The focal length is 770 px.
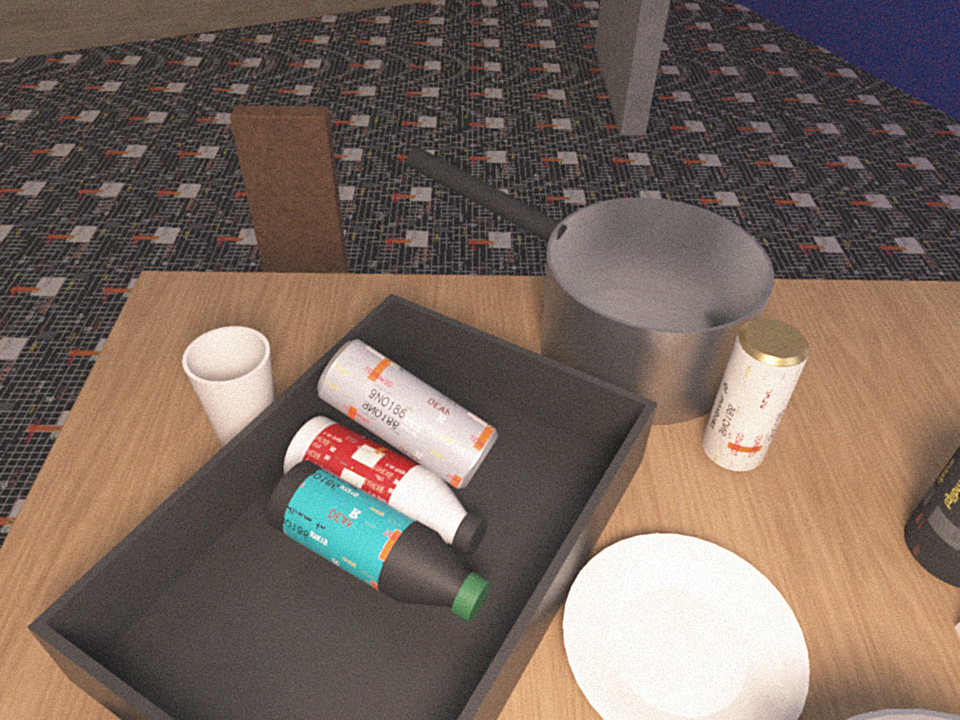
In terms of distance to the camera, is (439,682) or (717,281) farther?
(717,281)

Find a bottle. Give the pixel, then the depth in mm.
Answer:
(373, 541), 513 mm

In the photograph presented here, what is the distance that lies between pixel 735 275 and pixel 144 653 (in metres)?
0.596

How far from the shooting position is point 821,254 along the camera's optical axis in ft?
7.444

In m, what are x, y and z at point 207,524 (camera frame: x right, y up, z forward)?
(-0.205, -0.124, 0.578)

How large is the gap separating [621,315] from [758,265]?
150 millimetres

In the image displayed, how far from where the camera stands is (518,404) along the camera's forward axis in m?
0.695

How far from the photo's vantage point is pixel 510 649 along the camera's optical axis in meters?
0.464

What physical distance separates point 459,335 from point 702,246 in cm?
27.0

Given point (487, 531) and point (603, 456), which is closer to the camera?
point (487, 531)

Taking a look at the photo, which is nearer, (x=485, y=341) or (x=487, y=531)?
(x=487, y=531)

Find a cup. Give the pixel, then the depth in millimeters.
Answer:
(227, 364), 638 millimeters

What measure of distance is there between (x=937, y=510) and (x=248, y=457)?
517 mm

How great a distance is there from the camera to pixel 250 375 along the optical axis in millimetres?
581

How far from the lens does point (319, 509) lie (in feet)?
1.728

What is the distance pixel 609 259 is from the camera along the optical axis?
800 mm

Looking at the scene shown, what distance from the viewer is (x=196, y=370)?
61.1cm

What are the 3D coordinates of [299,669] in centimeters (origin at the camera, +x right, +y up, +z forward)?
(-12.3, -21.1, 52.5)

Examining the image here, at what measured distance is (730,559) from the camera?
574 mm
